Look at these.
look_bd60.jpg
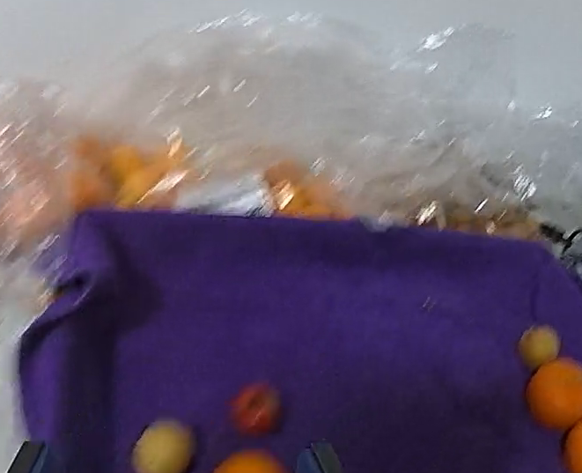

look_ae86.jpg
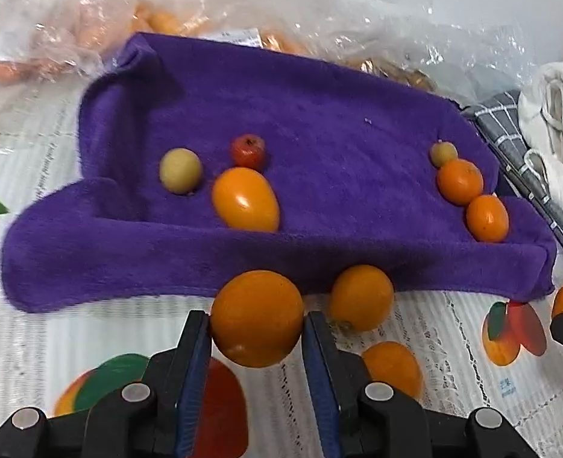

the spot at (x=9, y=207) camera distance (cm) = 16.7
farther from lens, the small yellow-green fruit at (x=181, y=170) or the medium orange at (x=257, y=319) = small yellow-green fruit
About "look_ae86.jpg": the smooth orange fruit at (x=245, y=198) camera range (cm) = 18.5
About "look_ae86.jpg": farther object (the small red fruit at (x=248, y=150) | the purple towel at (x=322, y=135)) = purple towel
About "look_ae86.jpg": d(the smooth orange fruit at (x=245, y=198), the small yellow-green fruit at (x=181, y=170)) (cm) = 4.1
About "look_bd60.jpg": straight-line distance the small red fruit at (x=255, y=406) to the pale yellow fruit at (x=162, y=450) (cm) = 4.8
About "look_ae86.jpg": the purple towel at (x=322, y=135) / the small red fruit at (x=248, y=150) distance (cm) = 9.1
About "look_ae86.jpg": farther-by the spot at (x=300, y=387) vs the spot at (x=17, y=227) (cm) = 2.8
